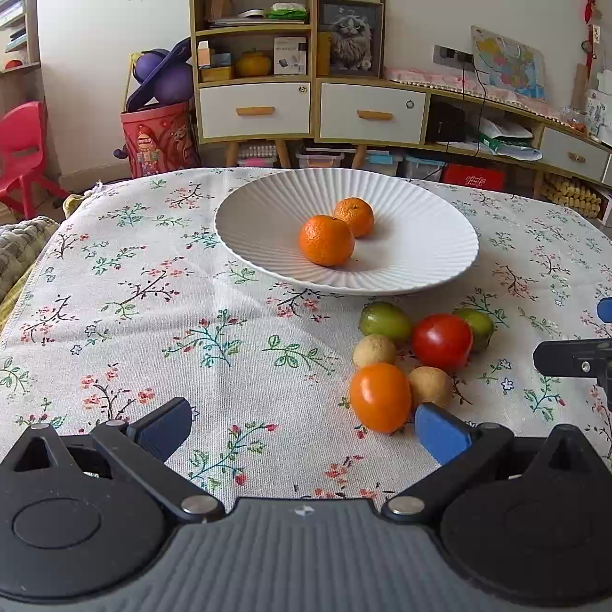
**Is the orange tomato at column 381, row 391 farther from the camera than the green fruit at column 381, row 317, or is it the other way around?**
The green fruit, by depth.

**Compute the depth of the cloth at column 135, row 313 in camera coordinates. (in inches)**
Estimated at 9.2 inches.

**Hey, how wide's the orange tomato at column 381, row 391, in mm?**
Probably around 31 millimetres.

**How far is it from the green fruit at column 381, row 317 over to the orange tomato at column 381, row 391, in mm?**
Just about 58 millimetres.

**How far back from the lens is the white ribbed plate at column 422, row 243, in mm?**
Around 281 millimetres.

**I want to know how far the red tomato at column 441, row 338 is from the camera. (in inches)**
Around 7.5 inches.

